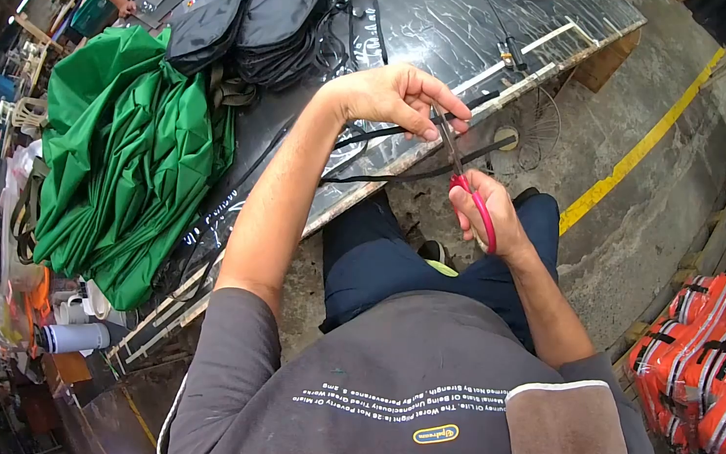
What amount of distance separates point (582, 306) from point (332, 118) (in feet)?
4.40

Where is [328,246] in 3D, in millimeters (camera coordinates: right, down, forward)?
(-70, 40, 615)

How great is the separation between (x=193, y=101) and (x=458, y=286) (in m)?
0.60

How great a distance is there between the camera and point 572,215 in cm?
111.9

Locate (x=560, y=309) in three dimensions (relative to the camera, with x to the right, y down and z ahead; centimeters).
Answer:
(26.2, 11.6, 33.2)

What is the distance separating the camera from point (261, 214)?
32.9 cm

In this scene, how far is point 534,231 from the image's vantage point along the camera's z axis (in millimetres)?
585

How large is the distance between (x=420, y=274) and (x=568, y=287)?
0.97m

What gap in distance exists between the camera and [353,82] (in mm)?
301

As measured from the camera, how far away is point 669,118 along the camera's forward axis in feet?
3.40

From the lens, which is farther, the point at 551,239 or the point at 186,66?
the point at 551,239

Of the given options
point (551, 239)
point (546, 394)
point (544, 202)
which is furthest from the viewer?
point (544, 202)

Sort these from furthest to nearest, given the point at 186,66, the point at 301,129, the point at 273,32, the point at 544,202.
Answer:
1. the point at 544,202
2. the point at 273,32
3. the point at 186,66
4. the point at 301,129

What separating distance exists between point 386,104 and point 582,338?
16.24 inches

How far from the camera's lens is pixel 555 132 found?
114.3 cm

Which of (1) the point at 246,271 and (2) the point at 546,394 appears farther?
(1) the point at 246,271

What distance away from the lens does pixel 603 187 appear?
1104 mm

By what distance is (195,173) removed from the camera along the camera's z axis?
1.586ft

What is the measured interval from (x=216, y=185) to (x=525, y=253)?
59.5cm

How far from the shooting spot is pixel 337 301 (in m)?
0.57

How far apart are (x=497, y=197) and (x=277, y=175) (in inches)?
10.52

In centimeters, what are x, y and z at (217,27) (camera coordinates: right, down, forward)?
(-29.0, -36.9, 42.8)
